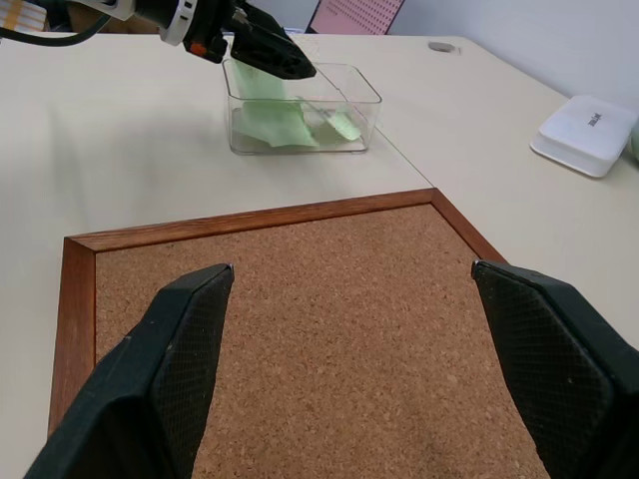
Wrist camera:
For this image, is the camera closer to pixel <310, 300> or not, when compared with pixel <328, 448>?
No.
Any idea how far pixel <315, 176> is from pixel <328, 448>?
About 243 millimeters.
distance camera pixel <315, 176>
About 366 millimeters.
